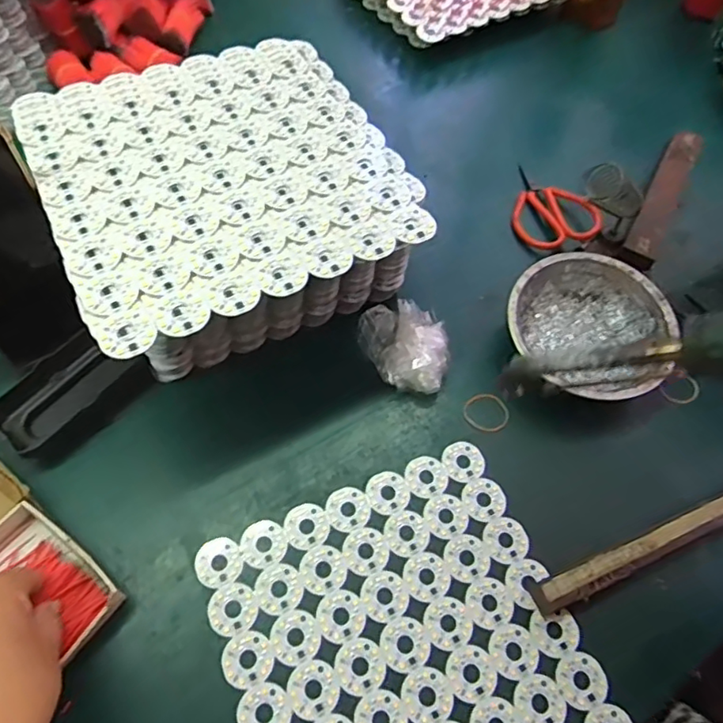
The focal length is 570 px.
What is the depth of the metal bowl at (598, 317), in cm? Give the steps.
Edge pixels: (507, 326), (678, 326)
Real span ≈ 13.8 cm
Span in pixels = 678 - 507 = 171 px
Depth = focal length * real span / span in pixels = 570 * 13.8 / 171 = 46.0 cm
